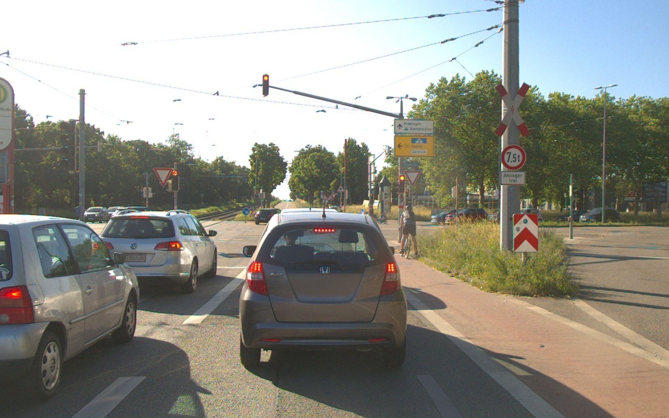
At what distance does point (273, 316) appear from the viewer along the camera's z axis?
19.0 feet

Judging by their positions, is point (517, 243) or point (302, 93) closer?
point (517, 243)

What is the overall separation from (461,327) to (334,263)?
2.28 m

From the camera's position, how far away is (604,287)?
43.9ft

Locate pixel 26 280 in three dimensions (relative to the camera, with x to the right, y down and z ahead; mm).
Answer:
(-2379, 527, 4800)

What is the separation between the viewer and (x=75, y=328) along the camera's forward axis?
210 inches

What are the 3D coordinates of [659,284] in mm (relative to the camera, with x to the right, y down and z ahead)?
(7403, 1634, 14277)

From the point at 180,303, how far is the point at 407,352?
5.26 metres

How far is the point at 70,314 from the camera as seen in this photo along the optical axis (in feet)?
17.5

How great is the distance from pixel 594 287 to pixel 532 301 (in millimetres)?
3010

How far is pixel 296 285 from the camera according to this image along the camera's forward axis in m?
5.82

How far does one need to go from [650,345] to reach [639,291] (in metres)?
5.75

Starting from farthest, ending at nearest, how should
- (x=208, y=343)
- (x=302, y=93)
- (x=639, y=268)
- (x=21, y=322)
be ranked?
(x=302, y=93) → (x=639, y=268) → (x=208, y=343) → (x=21, y=322)

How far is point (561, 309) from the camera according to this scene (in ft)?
33.7

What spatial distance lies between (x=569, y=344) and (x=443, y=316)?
2243mm

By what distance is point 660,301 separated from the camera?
11449mm

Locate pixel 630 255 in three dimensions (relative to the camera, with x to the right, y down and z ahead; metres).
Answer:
(10.76, 1.62, 22.71)

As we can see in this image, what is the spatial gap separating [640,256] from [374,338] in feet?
65.6

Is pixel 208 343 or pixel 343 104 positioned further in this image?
pixel 343 104

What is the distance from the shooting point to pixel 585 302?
11241mm

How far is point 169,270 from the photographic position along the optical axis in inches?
429

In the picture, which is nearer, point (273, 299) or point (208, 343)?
point (273, 299)

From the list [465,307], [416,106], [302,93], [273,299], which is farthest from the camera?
[416,106]
